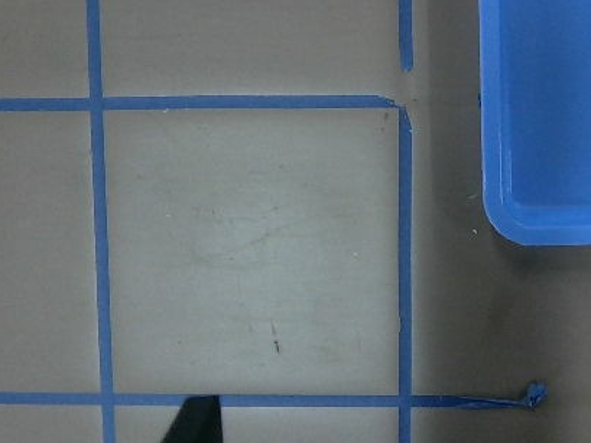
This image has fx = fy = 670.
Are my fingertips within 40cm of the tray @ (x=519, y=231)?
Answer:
yes
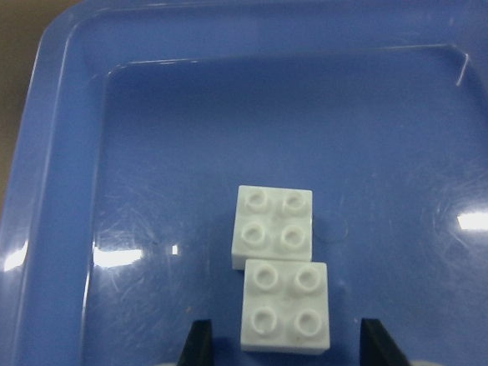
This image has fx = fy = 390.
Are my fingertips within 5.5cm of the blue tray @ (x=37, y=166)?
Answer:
no
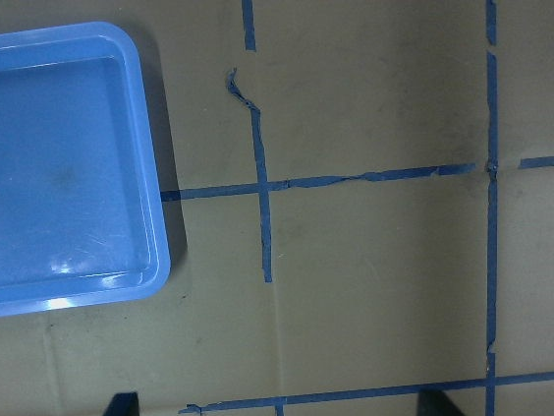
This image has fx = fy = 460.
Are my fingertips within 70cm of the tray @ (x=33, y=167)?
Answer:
yes
